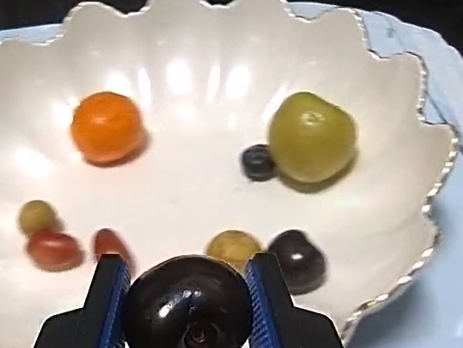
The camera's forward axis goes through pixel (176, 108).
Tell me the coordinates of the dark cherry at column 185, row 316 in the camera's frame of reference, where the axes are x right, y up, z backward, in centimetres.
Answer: (0.1, -3.6, -9.9)
